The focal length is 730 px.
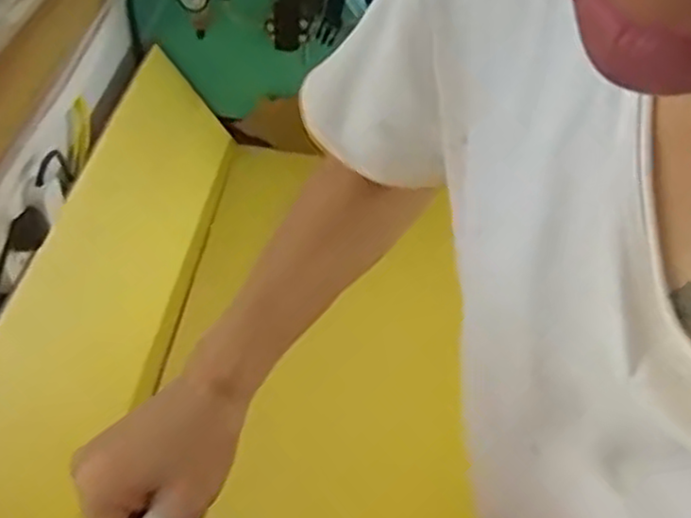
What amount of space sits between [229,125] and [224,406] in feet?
2.786

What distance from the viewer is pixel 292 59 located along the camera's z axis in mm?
1061

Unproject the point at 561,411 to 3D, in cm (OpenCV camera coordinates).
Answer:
(9.4, 6.6, 31.5)

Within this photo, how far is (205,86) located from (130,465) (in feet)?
2.712

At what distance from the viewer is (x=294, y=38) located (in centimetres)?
102.4

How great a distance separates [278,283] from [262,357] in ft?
0.144

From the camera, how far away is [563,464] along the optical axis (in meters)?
0.336

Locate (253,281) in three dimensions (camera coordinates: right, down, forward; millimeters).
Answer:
(-54, 13, 433)

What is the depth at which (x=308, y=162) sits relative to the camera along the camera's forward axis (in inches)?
47.93

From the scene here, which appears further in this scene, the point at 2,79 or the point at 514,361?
the point at 2,79

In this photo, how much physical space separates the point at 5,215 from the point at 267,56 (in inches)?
18.32

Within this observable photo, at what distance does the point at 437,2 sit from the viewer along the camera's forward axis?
1.022ft

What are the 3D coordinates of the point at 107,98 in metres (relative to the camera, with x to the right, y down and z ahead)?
(-0.340, -0.230, 1.045)

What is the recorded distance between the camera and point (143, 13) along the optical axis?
1.014 meters

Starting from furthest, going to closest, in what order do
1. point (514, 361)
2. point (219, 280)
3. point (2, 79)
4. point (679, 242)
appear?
point (219, 280)
point (2, 79)
point (514, 361)
point (679, 242)

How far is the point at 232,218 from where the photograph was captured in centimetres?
112.1

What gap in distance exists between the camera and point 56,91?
82.5cm

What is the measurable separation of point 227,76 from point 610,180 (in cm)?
92.1

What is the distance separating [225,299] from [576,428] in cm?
79.9

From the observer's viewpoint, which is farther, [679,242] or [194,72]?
[194,72]

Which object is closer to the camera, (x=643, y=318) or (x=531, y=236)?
(x=643, y=318)

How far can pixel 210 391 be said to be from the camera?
0.388 m

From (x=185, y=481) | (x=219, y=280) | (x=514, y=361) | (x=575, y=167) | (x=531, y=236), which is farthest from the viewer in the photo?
(x=219, y=280)
